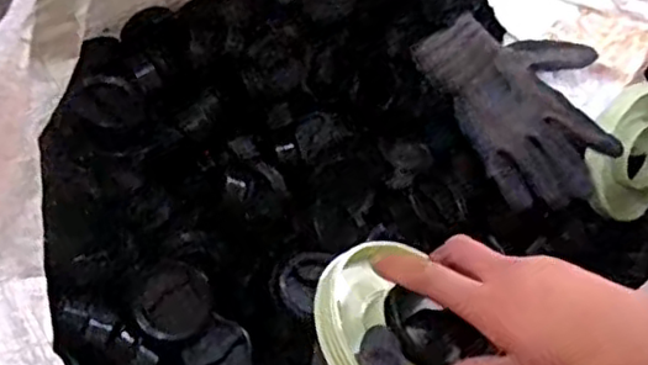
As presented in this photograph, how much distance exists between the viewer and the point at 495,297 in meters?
0.44

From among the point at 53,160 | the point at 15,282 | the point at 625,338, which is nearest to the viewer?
the point at 625,338

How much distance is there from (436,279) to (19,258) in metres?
0.32

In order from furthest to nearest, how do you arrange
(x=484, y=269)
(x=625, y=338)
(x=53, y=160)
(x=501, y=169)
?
(x=501, y=169)
(x=53, y=160)
(x=484, y=269)
(x=625, y=338)

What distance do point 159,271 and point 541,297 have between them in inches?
14.58

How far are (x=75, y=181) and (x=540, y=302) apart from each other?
16.47 inches

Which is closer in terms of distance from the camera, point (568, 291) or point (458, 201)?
point (568, 291)

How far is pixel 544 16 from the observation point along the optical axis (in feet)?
2.61

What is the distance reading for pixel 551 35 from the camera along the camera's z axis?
784 millimetres

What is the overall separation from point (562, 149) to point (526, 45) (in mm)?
105

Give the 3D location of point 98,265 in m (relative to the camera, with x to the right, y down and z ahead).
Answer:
(-0.193, 0.071, 0.673)

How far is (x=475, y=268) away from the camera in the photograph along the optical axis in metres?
0.47

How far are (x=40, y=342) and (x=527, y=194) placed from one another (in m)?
0.44

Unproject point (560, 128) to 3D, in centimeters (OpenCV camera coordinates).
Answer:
(21.5, -4.9, 72.5)

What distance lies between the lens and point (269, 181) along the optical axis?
2.454 ft

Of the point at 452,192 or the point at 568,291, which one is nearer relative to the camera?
the point at 568,291

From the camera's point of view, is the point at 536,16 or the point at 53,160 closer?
the point at 53,160

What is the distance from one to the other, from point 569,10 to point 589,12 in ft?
0.06

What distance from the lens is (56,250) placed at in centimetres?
65.9

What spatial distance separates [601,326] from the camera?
0.41m

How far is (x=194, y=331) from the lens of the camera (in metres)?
0.69

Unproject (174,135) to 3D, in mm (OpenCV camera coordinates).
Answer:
(-139, -44, 732)

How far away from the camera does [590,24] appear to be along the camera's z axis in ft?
2.59
